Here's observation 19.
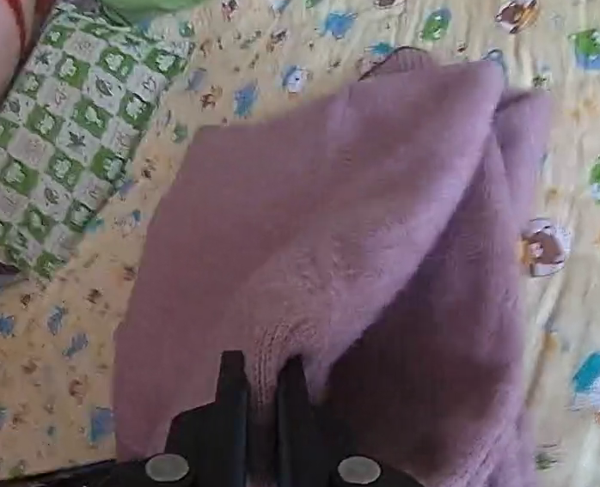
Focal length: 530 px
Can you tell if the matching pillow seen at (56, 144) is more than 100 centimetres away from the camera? Nope.
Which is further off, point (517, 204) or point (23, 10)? Point (23, 10).
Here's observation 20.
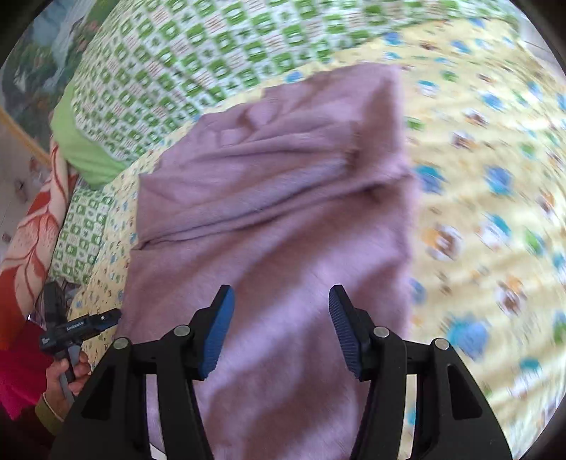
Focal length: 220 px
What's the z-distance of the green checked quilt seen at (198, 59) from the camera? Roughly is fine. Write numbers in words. Thirty centimetres.
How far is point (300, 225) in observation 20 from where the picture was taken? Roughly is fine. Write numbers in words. Twenty centimetres.
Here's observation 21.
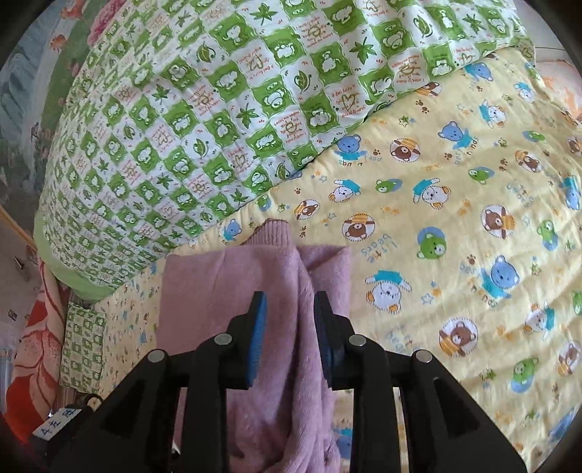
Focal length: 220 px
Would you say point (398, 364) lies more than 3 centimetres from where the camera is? Yep.
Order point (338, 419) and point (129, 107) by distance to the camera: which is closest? Point (338, 419).
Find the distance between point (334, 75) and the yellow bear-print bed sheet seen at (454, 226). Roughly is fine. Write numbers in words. Nineteen centimetres.
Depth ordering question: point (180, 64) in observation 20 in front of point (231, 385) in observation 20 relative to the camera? Nope.
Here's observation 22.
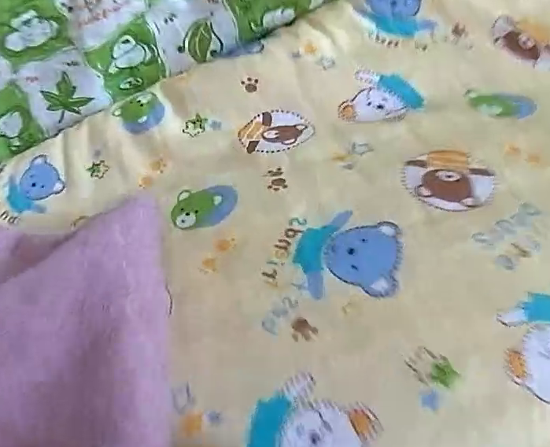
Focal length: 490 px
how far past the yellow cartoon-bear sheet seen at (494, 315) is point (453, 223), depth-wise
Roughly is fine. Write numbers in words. Two centimetres.
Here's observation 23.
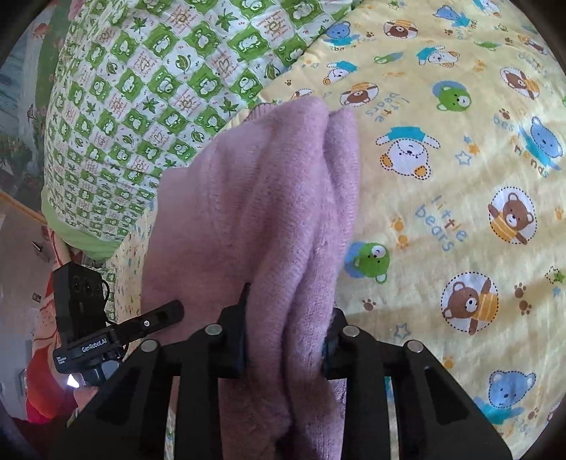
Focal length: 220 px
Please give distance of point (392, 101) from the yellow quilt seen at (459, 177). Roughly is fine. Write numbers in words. Seven centimetres.
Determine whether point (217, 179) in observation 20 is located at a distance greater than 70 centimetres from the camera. Nope.
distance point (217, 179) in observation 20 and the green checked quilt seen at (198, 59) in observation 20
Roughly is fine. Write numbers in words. Twenty-seven centimetres.
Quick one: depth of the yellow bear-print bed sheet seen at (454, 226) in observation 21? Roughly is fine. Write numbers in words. Fourteen centimetres.
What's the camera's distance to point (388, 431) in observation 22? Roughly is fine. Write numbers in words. Twelve centimetres.
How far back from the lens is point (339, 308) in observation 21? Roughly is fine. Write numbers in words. Sixteen centimetres.
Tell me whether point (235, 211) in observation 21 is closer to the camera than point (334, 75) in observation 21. Nope.
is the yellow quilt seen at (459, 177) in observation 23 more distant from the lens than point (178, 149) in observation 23 Nope.
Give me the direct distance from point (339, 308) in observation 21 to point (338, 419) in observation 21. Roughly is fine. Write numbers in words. Ten centimetres.
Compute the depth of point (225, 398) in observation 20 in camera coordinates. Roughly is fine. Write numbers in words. Fifteen centimetres.
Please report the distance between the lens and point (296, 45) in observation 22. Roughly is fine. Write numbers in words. Twenty-two centimetres.
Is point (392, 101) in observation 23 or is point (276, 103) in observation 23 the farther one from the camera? Point (276, 103) in observation 23.
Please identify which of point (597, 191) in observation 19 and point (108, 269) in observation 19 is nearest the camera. Point (597, 191) in observation 19.
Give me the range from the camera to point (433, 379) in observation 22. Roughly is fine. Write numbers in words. Twelve centimetres.
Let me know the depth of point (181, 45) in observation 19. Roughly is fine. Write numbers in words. Sixty centimetres.
